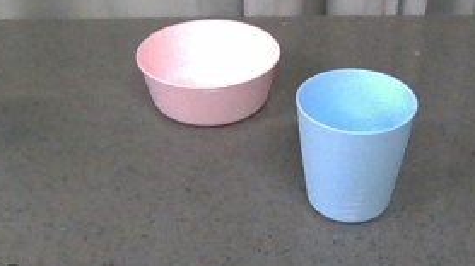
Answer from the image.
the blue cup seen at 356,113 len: 4.0 in.
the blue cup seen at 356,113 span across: 2.6 in.
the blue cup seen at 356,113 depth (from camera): 18.7 in.
